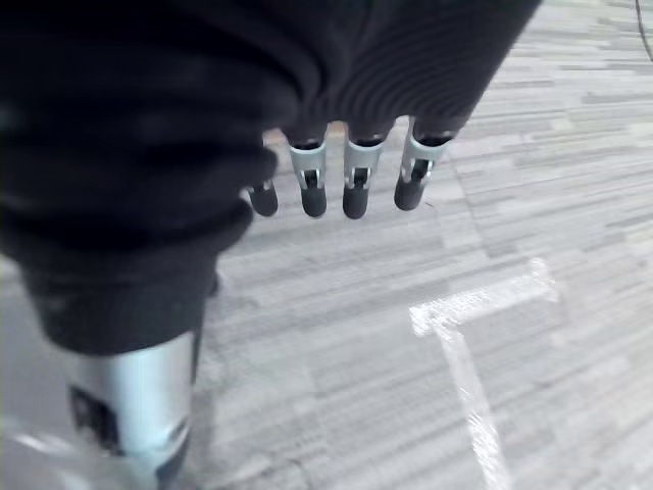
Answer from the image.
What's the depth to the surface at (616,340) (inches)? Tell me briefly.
The depth of the surface at (616,340) is 28.4 inches.

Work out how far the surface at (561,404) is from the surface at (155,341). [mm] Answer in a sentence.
In the real scene, the surface at (561,404) and the surface at (155,341) are separated by 864 millimetres, point to point.

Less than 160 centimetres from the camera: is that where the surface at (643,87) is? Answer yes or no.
Yes.

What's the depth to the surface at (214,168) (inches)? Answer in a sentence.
The surface at (214,168) lies at roughly 2.2 inches from the camera.

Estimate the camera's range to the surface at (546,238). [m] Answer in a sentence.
The estimated depth of the surface at (546,238) from the camera is 0.740 metres.

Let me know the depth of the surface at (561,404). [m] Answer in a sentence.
The estimated depth of the surface at (561,404) from the camera is 0.670 metres.

